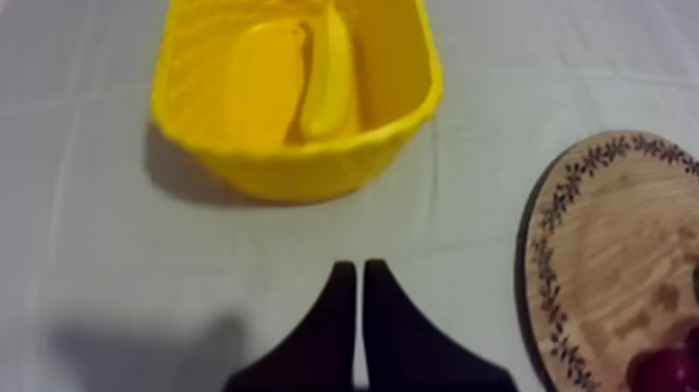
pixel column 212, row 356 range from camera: 12.1 in.
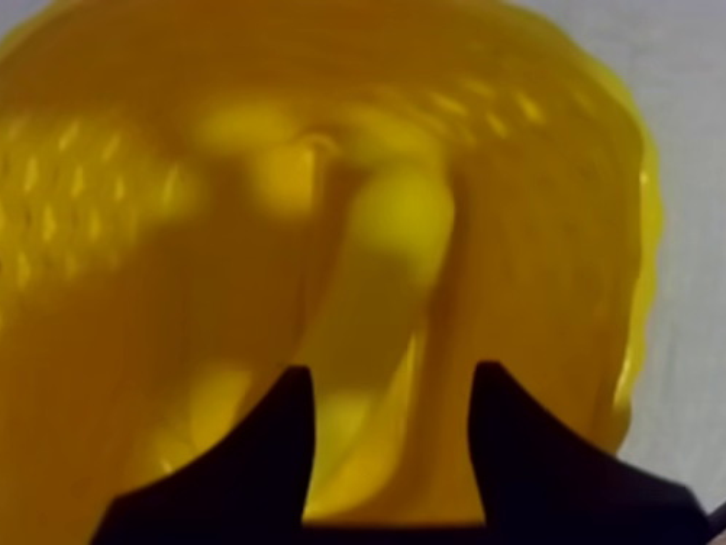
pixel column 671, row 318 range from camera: 9.1 in.
